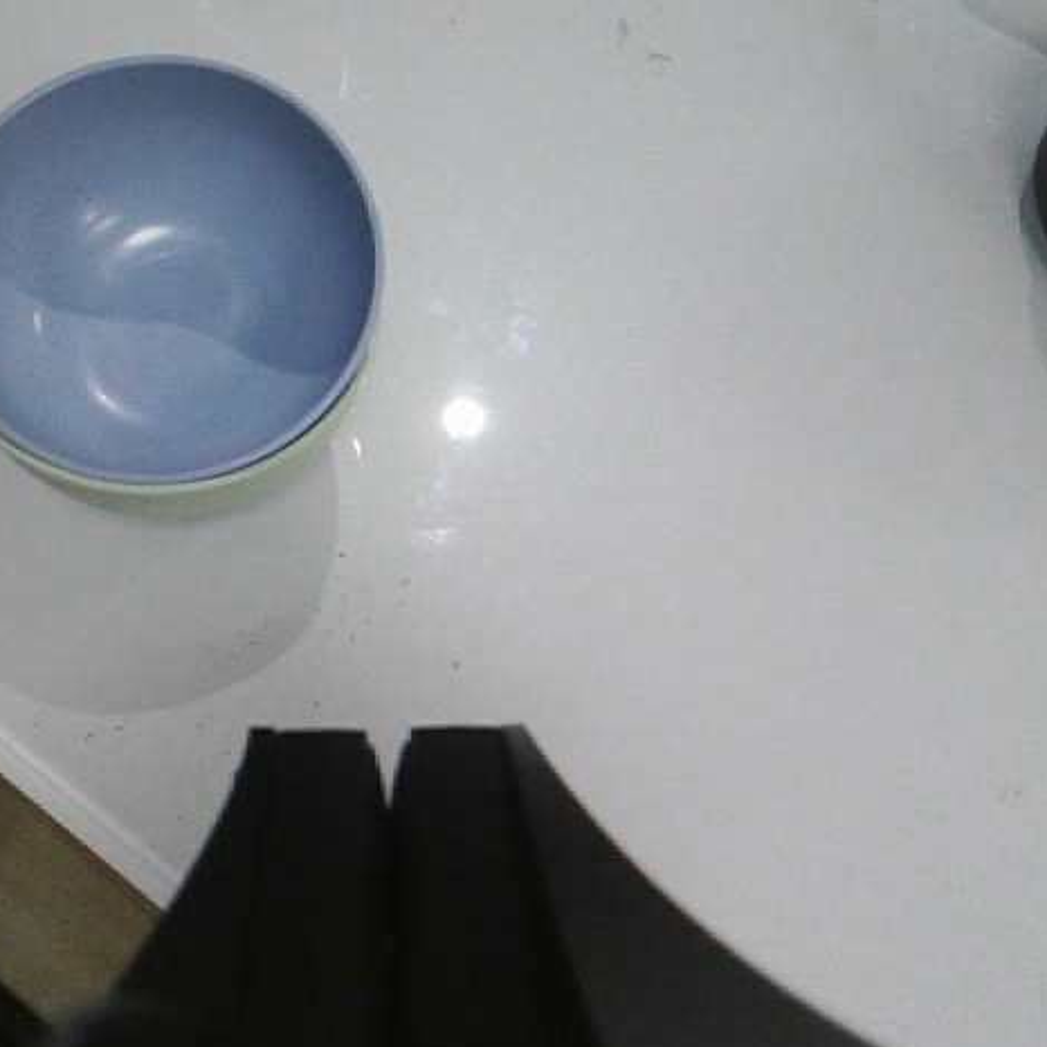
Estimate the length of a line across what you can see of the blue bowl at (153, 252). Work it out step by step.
True size: about 13.4 cm
Edge pixels: (153, 59), (153, 490)
Apparent size = 490 - 59 = 431 px
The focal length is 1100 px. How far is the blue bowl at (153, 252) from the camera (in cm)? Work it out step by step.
Distance = focal length * true size / apparent size = 1100 * 13.4 / 431 = 34.2 cm
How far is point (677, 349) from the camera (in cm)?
41.9
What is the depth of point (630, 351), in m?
0.417
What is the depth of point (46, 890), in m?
1.006
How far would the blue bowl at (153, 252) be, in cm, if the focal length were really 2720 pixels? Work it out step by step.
Distance = focal length * true size / apparent size = 2720 * 13.4 / 431 = 84.6 cm
